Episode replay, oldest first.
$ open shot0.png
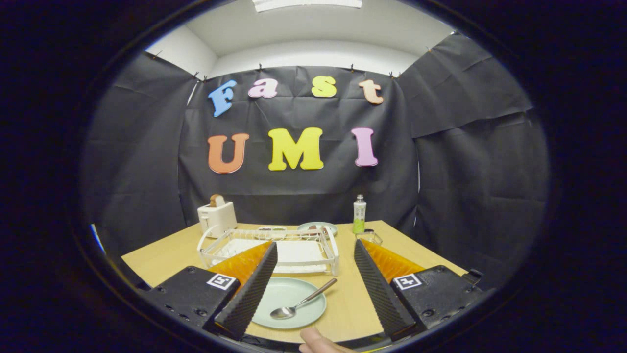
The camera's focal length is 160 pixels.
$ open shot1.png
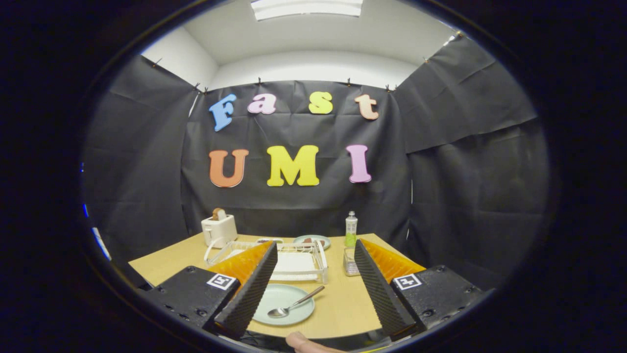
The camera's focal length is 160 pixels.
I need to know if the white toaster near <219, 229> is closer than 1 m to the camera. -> Yes
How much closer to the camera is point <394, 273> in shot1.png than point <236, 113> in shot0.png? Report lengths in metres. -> 0.853 m
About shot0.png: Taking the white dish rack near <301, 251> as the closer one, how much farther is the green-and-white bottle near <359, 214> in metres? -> 0.185 m
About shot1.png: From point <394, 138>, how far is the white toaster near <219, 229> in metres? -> 1.356 m
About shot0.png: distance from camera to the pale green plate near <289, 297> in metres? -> 0.257 m
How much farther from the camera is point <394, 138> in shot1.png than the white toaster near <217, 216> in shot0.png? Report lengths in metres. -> 0.523 m
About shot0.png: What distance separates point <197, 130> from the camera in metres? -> 0.877 m
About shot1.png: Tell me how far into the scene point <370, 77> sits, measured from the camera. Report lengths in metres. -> 1.180 m
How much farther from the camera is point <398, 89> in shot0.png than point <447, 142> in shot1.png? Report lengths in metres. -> 0.339 m
